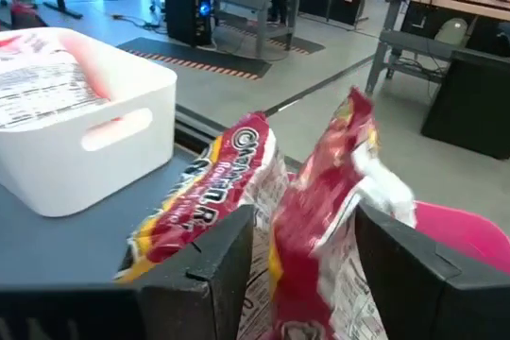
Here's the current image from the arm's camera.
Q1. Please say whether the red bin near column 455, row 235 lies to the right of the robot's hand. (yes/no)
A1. yes

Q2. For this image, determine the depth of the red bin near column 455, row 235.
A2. 18.8 cm

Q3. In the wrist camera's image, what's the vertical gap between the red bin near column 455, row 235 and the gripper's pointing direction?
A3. down 4.9 cm

